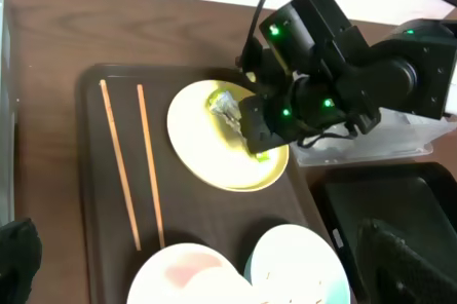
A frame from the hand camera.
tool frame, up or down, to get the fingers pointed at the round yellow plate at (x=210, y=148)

down

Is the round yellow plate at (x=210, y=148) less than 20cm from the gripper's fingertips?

nope

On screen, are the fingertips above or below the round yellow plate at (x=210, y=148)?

below

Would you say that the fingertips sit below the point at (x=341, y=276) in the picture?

nope

